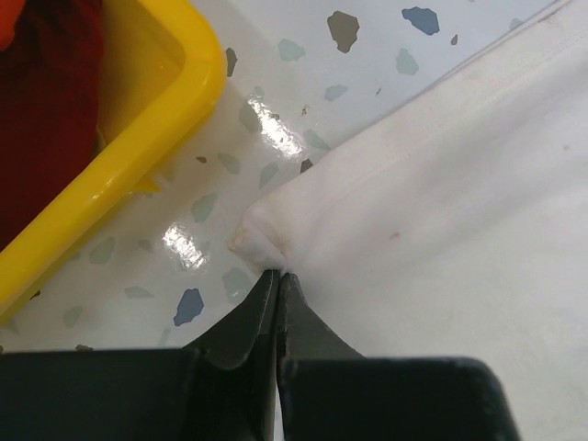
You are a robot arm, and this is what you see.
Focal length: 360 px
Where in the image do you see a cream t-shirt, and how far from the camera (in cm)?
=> column 442, row 201, 17.6 cm
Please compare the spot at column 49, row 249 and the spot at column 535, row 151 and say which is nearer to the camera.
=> The spot at column 49, row 249
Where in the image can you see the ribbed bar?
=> Not in view
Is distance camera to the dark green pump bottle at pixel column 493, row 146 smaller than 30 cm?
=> Not found
